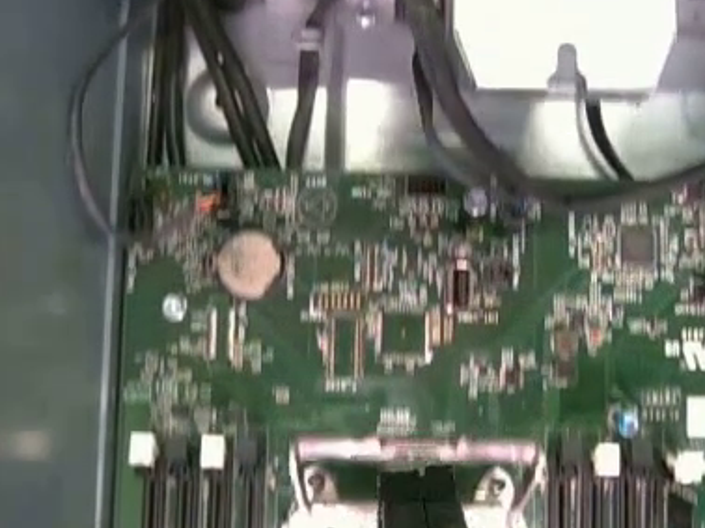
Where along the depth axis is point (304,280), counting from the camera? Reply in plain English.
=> The distance from the camera to point (304,280) is 9.3 in.
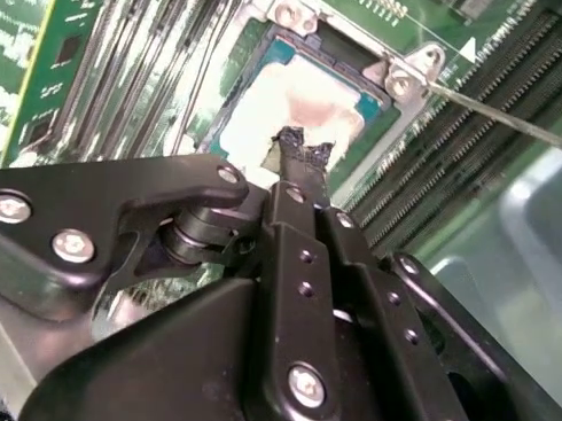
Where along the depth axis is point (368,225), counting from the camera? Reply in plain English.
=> The distance from the camera to point (368,225) is 7.9 in.
